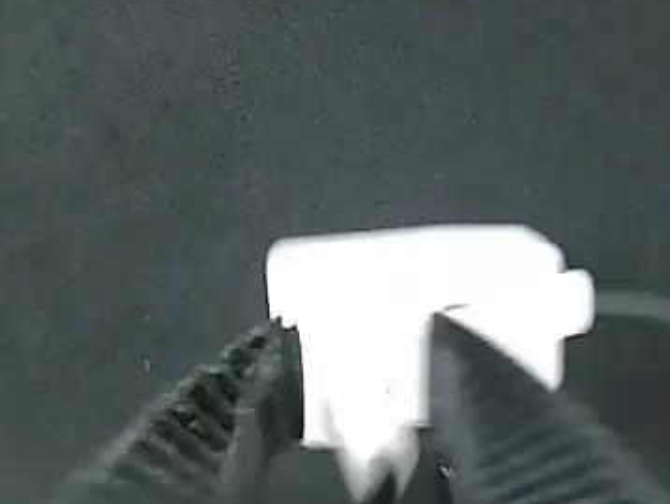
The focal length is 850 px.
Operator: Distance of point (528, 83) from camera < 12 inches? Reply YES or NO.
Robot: YES.
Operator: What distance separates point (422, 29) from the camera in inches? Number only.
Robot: 8.5
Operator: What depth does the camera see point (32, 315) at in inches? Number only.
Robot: 7.7
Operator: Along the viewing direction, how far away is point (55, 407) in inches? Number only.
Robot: 7.5
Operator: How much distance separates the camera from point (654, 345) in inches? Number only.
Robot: 7.9
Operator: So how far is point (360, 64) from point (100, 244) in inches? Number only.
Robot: 3.0
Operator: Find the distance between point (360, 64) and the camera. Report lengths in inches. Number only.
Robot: 8.4
